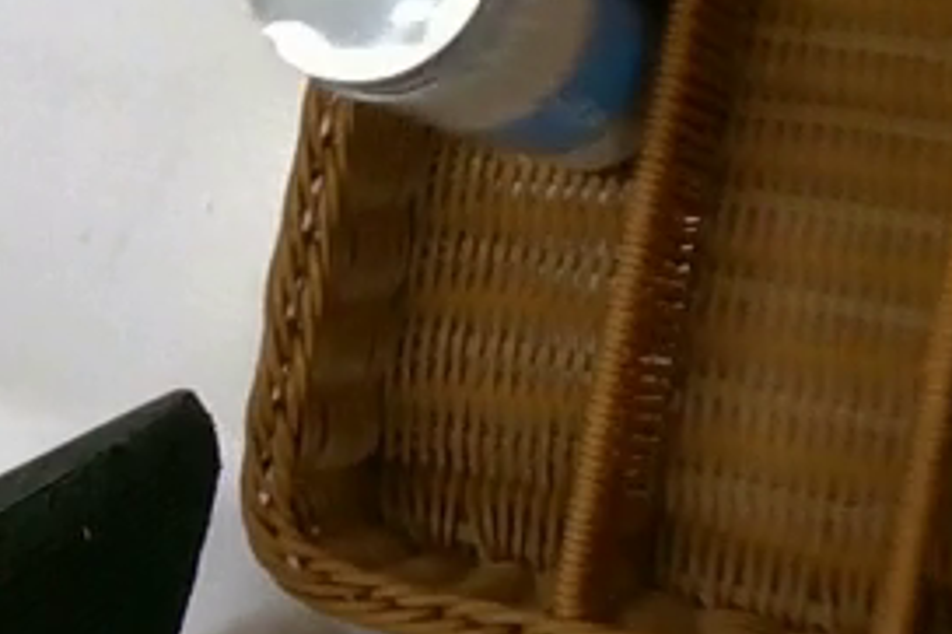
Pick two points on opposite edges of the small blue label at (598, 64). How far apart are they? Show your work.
Actual size ≈ 4.6 cm
Endpoints: (543, 153), (636, 4)
Size in the image = √((636 − 543)² + (153 − 4)²) = 176 px
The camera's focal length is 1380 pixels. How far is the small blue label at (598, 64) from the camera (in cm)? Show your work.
Distance from the camera = focal length × actual size / size in the image = 1380 × 4.6 / 176 = 36.1 cm
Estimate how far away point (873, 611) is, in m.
0.393
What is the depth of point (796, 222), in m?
0.409
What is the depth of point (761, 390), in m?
0.407
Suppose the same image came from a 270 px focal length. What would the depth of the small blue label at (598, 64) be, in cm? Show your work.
Distance from the camera = focal length × actual size / size in the image = 270 × 4.6 / 176 = 7.1 cm
